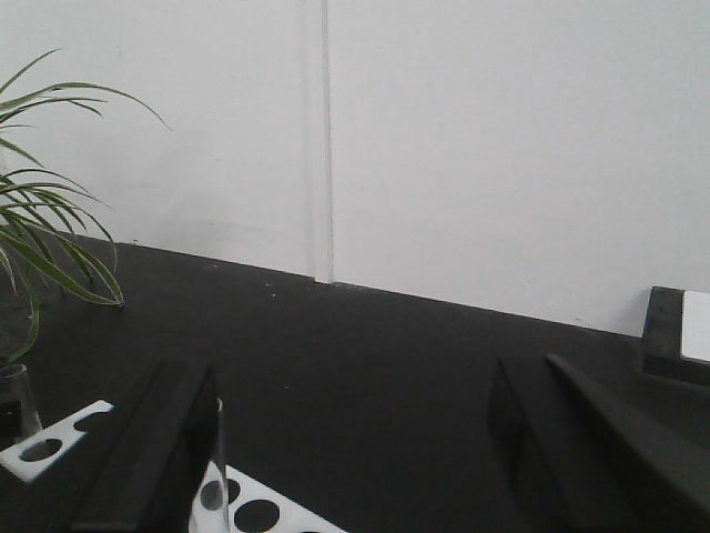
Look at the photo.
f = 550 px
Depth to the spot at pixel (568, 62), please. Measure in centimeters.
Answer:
60.8
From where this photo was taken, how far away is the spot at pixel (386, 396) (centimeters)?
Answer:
54.5
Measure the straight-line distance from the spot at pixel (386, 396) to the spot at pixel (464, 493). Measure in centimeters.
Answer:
13.9
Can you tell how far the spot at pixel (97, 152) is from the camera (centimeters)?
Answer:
99.0
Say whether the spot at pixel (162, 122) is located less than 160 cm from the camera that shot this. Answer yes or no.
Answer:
Yes.
